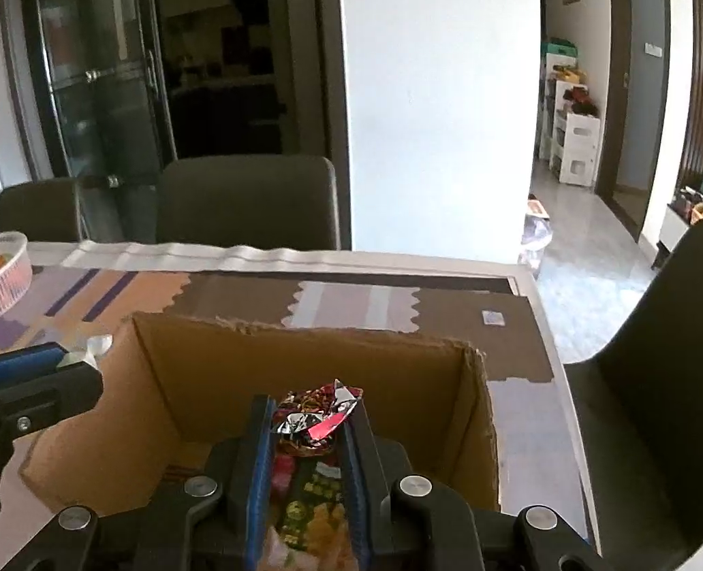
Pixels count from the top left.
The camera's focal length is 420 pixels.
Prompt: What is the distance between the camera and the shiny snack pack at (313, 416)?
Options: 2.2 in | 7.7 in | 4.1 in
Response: 4.1 in

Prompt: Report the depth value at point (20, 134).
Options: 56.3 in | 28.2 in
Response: 56.3 in

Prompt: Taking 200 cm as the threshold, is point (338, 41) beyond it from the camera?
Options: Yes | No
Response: No

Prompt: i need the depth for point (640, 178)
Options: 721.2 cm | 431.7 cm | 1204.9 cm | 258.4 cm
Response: 258.4 cm

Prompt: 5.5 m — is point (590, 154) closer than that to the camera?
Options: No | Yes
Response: Yes

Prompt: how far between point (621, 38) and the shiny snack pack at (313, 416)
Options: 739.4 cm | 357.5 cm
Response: 357.5 cm

